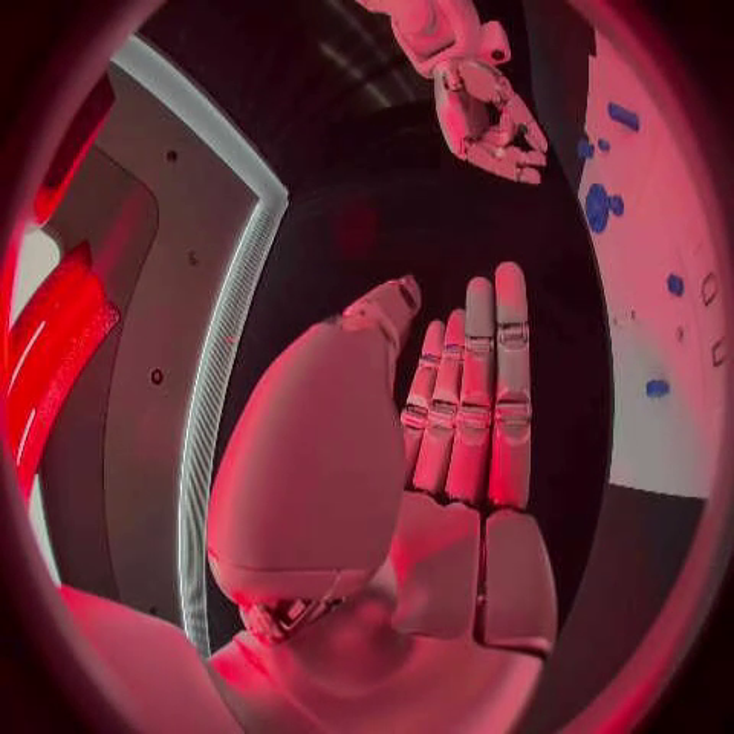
How much is the distance from the spot at pixel <311, 220> to the spot at pixel <262, 260>?
A) 54.5 cm
B) 34.2 cm
C) 87.0 cm
Answer: B
Measure how far the spot at pixel <375, 250> and the spot at pixel <459, 282> are from each other.
A) 33.8 cm
B) 17.6 cm
Answer: A
Out of the spot at pixel <459, 282> and the spot at pixel <256, 250>, which one is the farther away?
A) the spot at pixel <459, 282>
B) the spot at pixel <256, 250>
Answer: B
Estimate depth: the spot at pixel <262, 260>.
A) 104.2 cm
B) 211.5 cm
C) 429.1 cm
Answer: A
Estimate the camera's range to the spot at pixel <311, 220>.
A) 97.0 cm
B) 157.2 cm
Answer: A
Let me check the distance from the spot at pixel <395, 262> to the spot at pixel <256, 250>.
A) 82.2 cm
B) 39.9 cm
C) 169.4 cm
D) 349.2 cm
Answer: A
